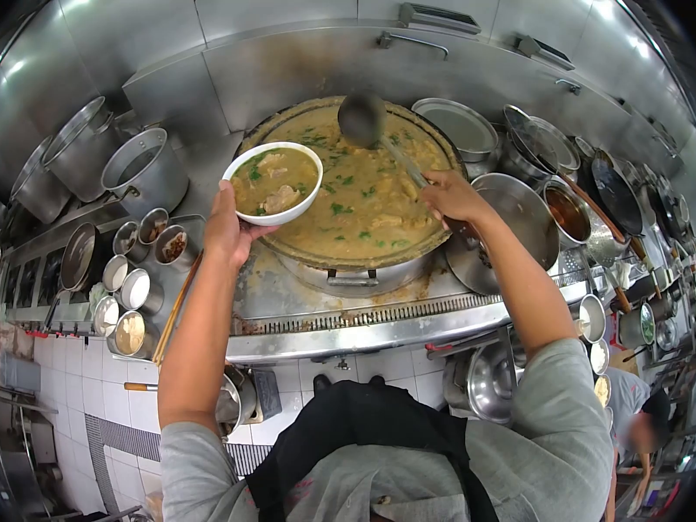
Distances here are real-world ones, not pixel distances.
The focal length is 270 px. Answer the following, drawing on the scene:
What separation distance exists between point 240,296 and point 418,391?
39.64 inches

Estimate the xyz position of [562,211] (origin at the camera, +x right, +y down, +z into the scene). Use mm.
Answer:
(729, -172, 681)

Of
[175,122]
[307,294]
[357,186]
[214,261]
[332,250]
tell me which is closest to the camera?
[214,261]

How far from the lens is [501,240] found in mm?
334

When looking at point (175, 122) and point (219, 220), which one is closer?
point (219, 220)

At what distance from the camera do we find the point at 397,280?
2.340 feet

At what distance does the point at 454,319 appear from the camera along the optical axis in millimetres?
620

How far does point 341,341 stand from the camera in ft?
1.981

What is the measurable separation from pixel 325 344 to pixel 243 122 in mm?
877

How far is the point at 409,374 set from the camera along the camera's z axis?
1250 millimetres

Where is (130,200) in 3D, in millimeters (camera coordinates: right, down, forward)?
(-660, -192, 599)

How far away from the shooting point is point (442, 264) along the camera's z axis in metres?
0.755

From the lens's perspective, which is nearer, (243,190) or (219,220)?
(219,220)

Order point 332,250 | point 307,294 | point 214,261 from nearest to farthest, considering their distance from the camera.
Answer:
point 214,261 < point 332,250 < point 307,294

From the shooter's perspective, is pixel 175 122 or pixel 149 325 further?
pixel 175 122

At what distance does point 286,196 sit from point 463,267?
0.563 metres

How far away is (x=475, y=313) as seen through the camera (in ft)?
2.045

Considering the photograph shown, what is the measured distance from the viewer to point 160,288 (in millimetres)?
605

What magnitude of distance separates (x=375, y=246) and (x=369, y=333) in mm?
224

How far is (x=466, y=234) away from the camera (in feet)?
1.210

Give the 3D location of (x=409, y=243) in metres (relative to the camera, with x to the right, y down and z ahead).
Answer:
(0.119, -0.035, 0.511)

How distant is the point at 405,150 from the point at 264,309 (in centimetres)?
55.4

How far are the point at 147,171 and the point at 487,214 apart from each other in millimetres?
831
